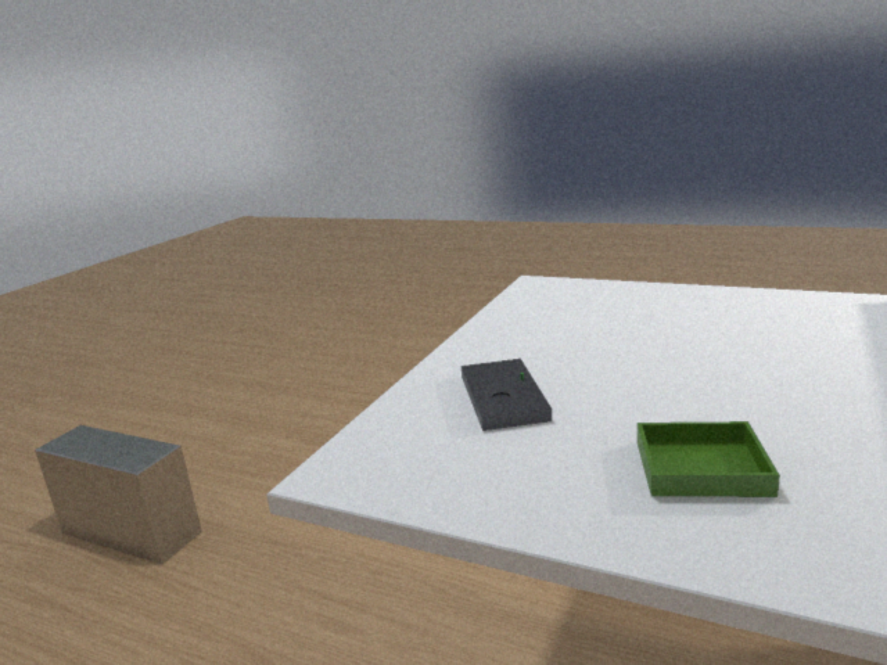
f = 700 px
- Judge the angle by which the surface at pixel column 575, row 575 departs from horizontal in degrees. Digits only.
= 90
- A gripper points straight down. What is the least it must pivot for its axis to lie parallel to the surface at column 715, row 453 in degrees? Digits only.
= 90
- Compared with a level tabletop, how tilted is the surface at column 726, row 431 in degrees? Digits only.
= 89
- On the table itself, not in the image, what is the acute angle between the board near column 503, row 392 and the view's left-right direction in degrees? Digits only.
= 82
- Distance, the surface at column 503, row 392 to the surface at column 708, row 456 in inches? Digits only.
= 11.1
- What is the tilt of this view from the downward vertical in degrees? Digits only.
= 69
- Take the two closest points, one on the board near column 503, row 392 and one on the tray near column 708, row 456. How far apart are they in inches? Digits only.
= 4.5
